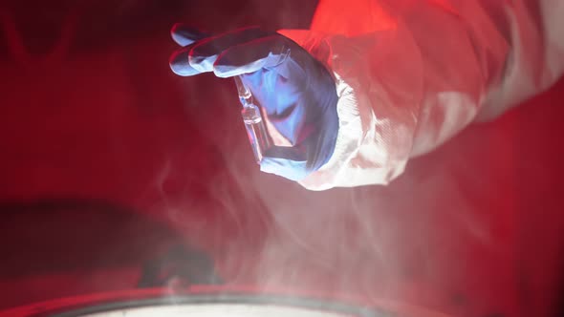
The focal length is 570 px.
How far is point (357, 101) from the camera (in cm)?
42.4
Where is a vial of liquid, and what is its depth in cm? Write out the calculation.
Pixel: (252, 121)
Edges: (238, 76), (259, 163)
Size in pixels = √((259 − 238)² + (163 − 76)²) = 89 px
Physical size ≈ 6.6 cm
Distance = focal length × physical size / size in pixels = 570 × 6.6 / 89 = 42.3 cm
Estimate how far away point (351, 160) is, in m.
0.457
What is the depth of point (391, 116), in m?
0.441
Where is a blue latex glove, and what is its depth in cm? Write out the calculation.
Pixel: (271, 91)
Edges: (178, 24), (333, 148)
Size in pixels = √((333 − 178)² + (148 − 24)²) = 198 px
Physical size ≈ 14.9 cm
Distance = focal length × physical size / size in pixels = 570 × 14.9 / 198 = 42.9 cm
